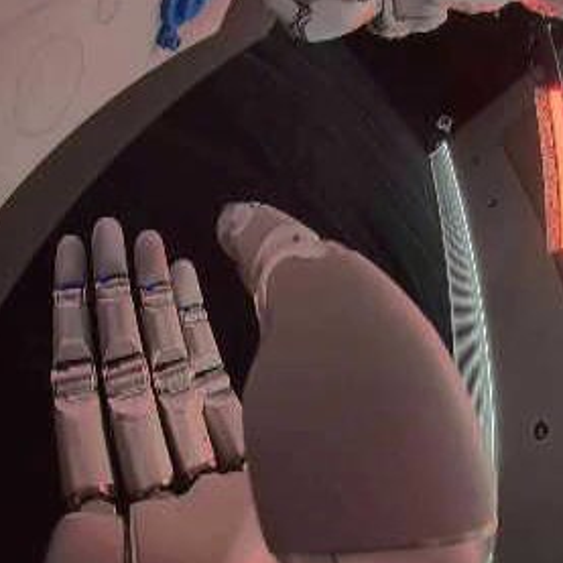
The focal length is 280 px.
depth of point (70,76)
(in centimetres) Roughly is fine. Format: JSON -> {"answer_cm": 15}
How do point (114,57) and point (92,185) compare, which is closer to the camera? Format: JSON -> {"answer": "point (114,57)"}
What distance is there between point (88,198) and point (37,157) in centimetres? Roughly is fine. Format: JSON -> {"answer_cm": 13}
